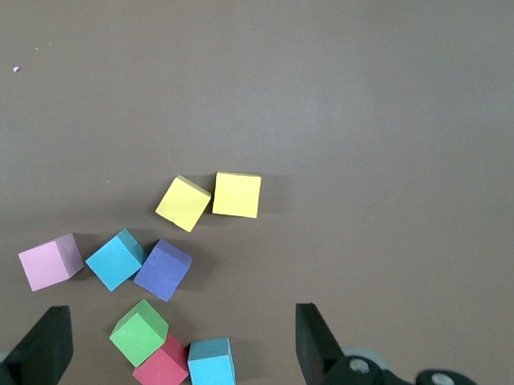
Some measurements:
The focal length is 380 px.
- width of the light blue cube seen at (120,258) in scene: 7 centimeters
- the yellow cube seen at (182,207) grasp width: 6 centimeters
- object width the pink block seen at (50,263): 8 centimeters
- estimated 3D distance, the yellow cube seen at (182,207) to the light blue cube seen at (120,258): 12 centimeters
